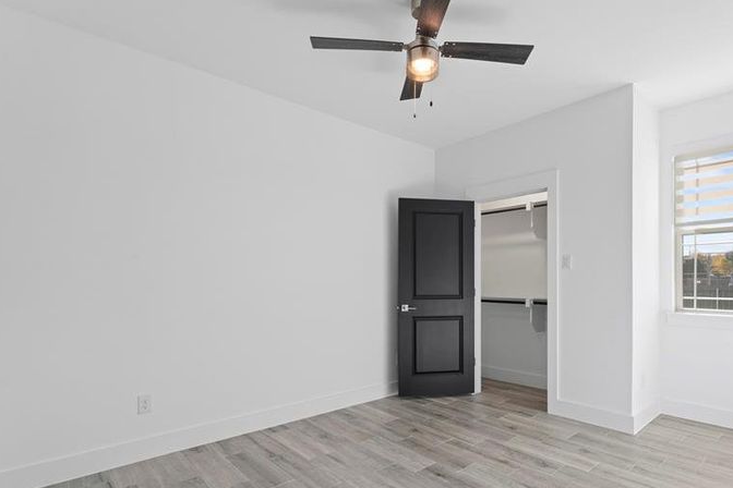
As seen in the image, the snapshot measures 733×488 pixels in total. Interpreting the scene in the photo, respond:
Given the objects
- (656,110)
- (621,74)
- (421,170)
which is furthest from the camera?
(421,170)

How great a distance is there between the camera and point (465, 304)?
460 cm

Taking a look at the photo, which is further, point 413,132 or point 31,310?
point 413,132

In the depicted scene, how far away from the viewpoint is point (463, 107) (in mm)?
3970

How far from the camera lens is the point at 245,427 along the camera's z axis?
348 centimetres

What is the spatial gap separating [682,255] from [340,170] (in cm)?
339

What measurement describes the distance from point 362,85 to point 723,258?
349 cm

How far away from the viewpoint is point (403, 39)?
9.62ft

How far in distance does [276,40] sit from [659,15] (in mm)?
2442

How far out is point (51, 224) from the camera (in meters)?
2.86

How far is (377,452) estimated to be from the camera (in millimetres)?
3000

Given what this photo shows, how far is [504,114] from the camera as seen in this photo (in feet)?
13.6

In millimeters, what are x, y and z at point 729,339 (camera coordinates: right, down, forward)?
(3105, 816, 3310)

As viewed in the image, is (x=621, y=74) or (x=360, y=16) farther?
(x=621, y=74)

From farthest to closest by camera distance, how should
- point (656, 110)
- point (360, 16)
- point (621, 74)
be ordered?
point (656, 110) → point (621, 74) → point (360, 16)

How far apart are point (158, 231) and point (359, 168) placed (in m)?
2.03

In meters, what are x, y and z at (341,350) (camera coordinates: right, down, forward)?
(-0.23, 1.07, 4.18)

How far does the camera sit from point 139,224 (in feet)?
10.4

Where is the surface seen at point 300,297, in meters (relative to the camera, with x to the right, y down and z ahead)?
(-0.60, 0.51, 3.95)

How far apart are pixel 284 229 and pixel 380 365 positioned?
5.87 ft

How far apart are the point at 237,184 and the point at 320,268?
3.48 feet

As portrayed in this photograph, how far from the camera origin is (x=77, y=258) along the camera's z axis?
2.92 m

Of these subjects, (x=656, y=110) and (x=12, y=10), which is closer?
(x=12, y=10)
